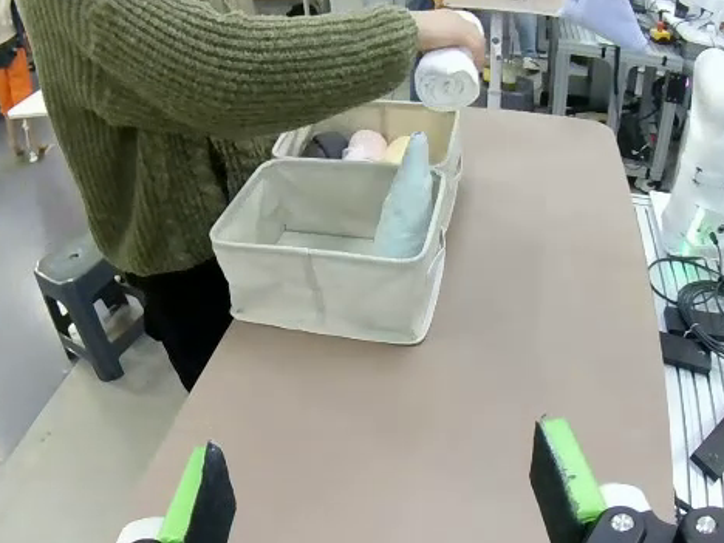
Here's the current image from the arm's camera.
(1) Which of the grey stool at pixel (84, 288) and the bins at pixel (333, 282) is the camera farther from? Answer in a sentence.
Solution: As for the grey stool at pixel (84, 288) and the bins at pixel (333, 282), the farther away is the grey stool.
(2) Camera distance of the point at (204, 427)? Answer in a sentence.
Solution: The point at (204, 427) sits 2.0 feet from the camera.
(3) Give the depth of the point at (599, 426) relative to the camera. Answer in a sentence.
Solution: The distance from the camera to the point at (599, 426) is 2.1 feet.
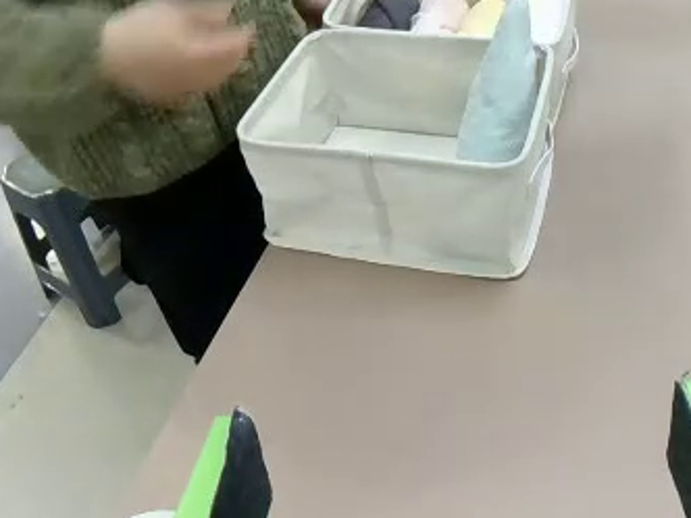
(4) Which of the point at (371, 462) and the point at (190, 261) is the camera farther from? Answer in a sentence.
Solution: As for the point at (371, 462) and the point at (190, 261), the farther away is the point at (190, 261).
(5) Camera distance of the point at (596, 50)? Answer in a sentence.
Solution: The point at (596, 50) sits 3.4 feet from the camera.
(6) Give the depth of the pale teal cone-folded towel at pixel (506, 84) relative to the camera. Answer in a sentence.
Solution: The distance from the camera to the pale teal cone-folded towel at pixel (506, 84) is 2.2 feet.
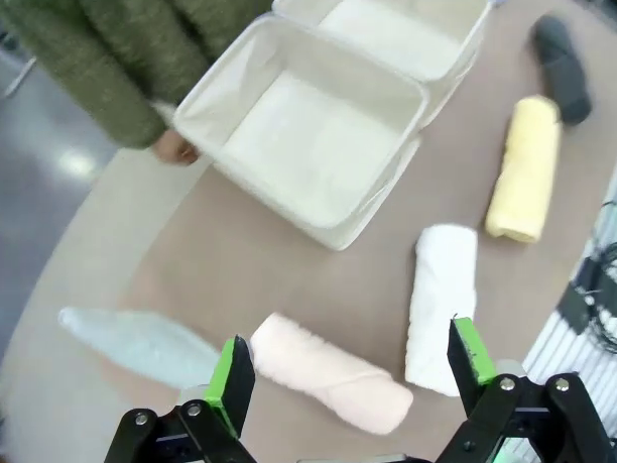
(7) Which of the point at (167, 72) and the point at (46, 51) is the camera farther from? Answer in a sentence.
Solution: As for the point at (167, 72) and the point at (46, 51), the farther away is the point at (167, 72).
(8) Camera distance of the point at (442, 255)? Answer in a sentence.
Solution: The point at (442, 255) sits 1.4 feet from the camera.
(9) Give the depth of the pink roll at pixel (331, 373) relative to the camera. Answer in a sentence.
Solution: The distance from the camera to the pink roll at pixel (331, 373) is 1.4 feet.
